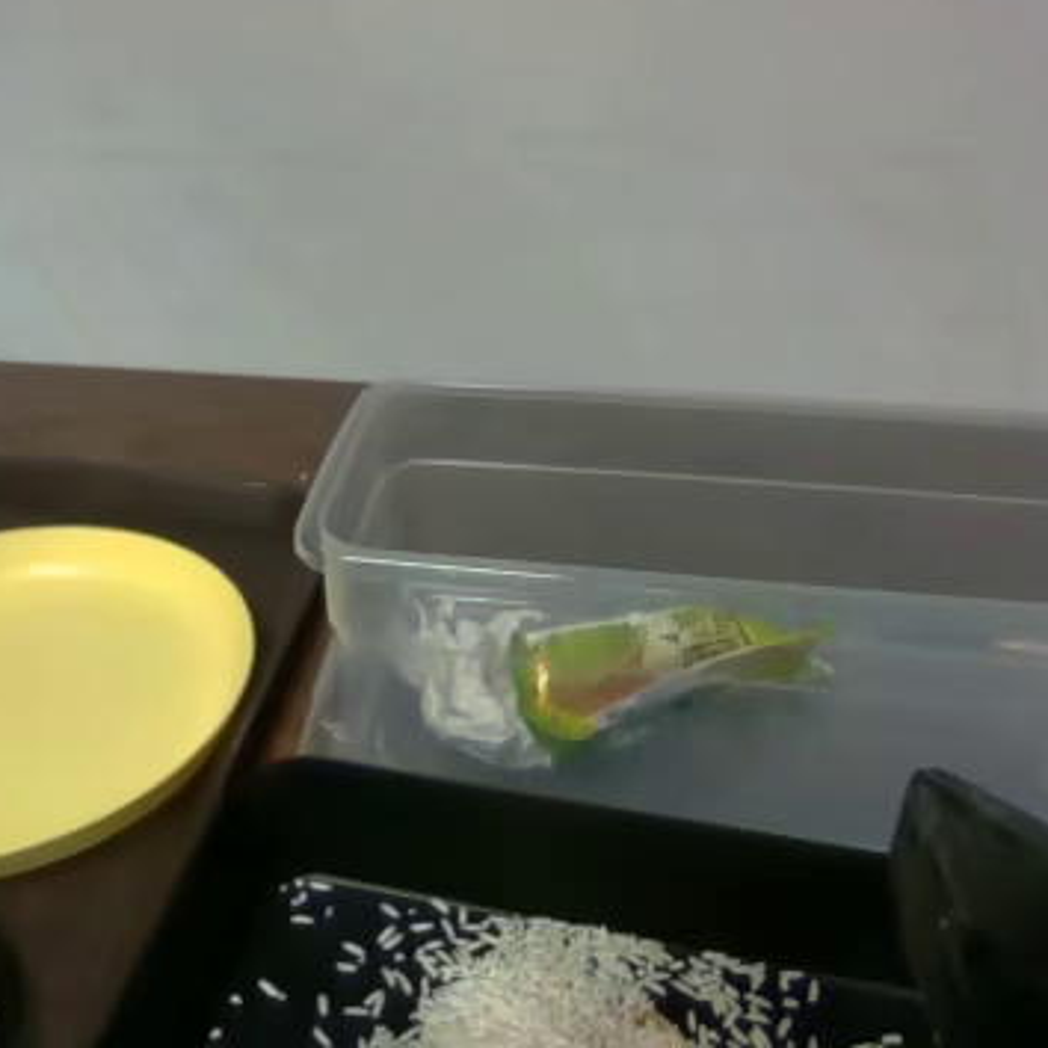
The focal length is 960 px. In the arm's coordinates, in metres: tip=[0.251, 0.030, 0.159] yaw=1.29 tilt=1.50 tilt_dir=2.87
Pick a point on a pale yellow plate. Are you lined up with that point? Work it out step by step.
Pale yellow plate: at (16, 673)
Going straight down, the gripper lands: below the picture
Offset right in the picture ≈ -0.153 m
Offset up in the picture ≈ 0.223 m
Picture right, in the arm's axes = (cos(yaw), sin(yaw)) = (cos(1.29), sin(1.29)) = (0.277, 0.961)
Picture up, in the arm's axes = (-sin(yaw), cos(yaw)) = (-0.961, 0.277)
Move = offset right × picture right + offset up × picture up = -0.153 × (0.277, 0.961) + 0.223 × (-0.961, 0.277) = (-0.257, -0.085) m
New position = tip + move = (0.251, 0.030) + (-0.257, -0.085) = (-0.006, -0.055) m
Length of the move = √((-0.257)² + (-0.085)²) = 0.271 m
Lined up (within 0.02 m)? 0.271 ≥ 0.02, so no
